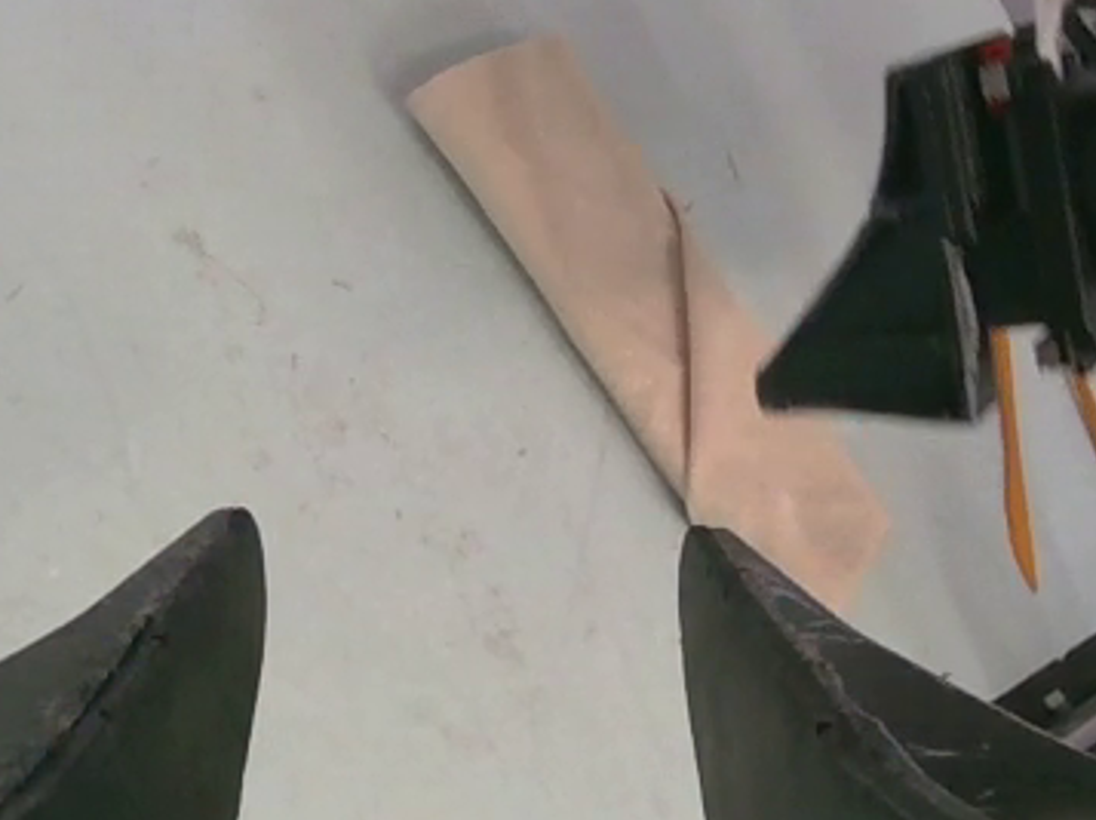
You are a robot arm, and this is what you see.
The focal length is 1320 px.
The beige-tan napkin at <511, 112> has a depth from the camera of fifty-four centimetres.
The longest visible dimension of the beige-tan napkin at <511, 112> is twenty-seven centimetres.
